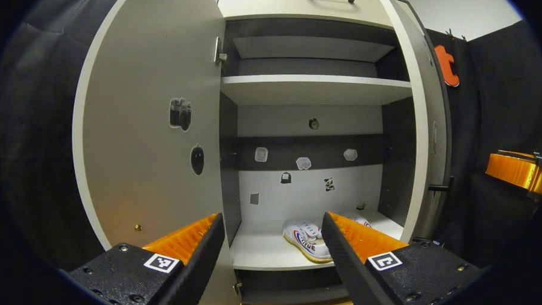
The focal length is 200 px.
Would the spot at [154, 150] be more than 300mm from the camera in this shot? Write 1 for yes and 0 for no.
0
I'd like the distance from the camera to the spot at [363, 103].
53.4cm
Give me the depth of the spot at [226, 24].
33.7cm
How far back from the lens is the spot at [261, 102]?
53.7cm
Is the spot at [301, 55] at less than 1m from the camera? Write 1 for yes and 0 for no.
1
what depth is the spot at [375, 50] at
45.3cm
